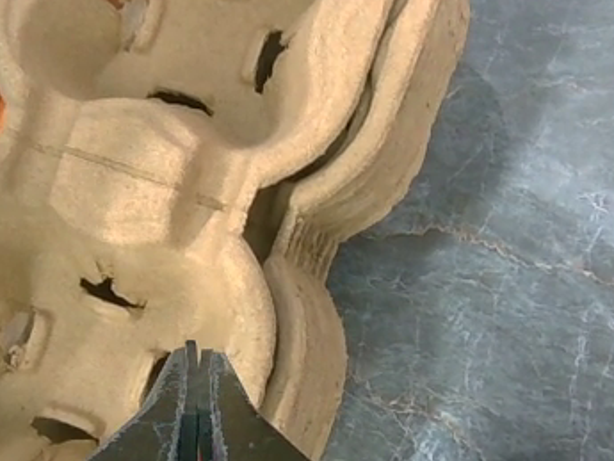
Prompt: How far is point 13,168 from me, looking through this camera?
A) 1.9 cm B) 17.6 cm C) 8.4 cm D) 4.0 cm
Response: B)

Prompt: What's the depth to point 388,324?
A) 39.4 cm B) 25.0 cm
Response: B)

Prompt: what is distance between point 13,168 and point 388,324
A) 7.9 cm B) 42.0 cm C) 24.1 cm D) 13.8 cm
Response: D)

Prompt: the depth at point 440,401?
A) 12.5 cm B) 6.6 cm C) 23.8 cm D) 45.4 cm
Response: C)

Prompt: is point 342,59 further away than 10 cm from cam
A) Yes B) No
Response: A)

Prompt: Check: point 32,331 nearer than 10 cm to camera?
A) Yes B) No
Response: B)

